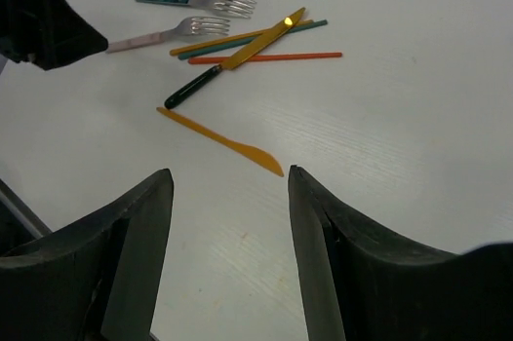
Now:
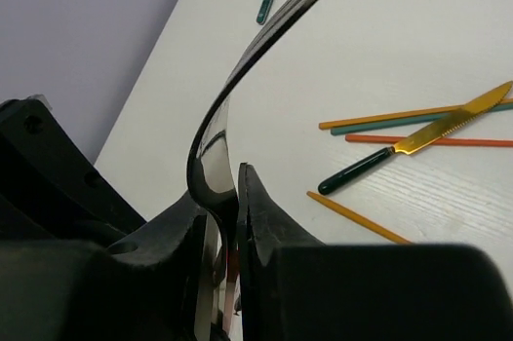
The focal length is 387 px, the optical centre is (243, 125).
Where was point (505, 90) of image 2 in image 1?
[299, 14]
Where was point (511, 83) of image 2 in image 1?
[303, 9]
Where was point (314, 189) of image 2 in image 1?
[162, 105]
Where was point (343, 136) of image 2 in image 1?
[187, 60]
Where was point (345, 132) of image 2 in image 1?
[189, 56]
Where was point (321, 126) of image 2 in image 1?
[171, 53]
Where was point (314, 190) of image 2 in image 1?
[162, 105]
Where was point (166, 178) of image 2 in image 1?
[48, 109]
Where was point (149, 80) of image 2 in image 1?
hidden
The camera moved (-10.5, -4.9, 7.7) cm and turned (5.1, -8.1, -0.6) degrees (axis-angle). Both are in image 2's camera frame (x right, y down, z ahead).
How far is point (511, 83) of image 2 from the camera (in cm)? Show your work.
In image 1: (303, 9)
Lens distortion: small
Corrected for the turn = (303, 9) rotated by (-5.1, 8.1, 0.6) degrees = (360, 44)
Parallax in x = 360 - 511 = -151 px
Pixels from centre = 360 - 243 = 117 px
Depth = (focal length * move right - pixels from centre * move ahead) / parallax = (387 * (-10.5) - 117 * 7.7) / (-151) = (-4063.5 - 900.9) / (-151) = -4964.4 / (-151) = 32.9 cm
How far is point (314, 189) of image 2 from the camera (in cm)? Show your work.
In image 1: (162, 105)
Lens distortion: small
Corrected for the turn = (162, 105) rotated by (-5.1, 8.1, 0.6) degrees = (218, 139)
Parallax in x = 218 - 314 = -96 px
Pixels from centre = 218 - 243 = -25 px
Depth = (focal length * move right - pixels from centre * move ahead) / parallax = (387 * (-10.5) - (-25) * 7.7) / (-96) = (-4063.5 - (-192.5)) / (-96) = -3871 / (-96) = 40.3 cm
